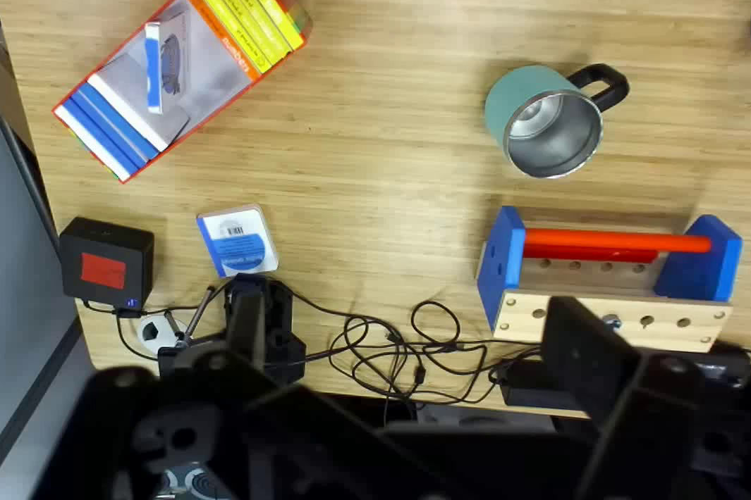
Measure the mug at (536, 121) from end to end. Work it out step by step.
Actual span ≈ 11.4 cm
Opposite edges: (486, 122), (601, 120)
Span in pixels = √((601 - 486)² + (122 - 120)²) = 115 px
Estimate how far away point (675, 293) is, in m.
0.67
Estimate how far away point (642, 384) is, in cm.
10.4
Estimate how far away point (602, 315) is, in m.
0.61
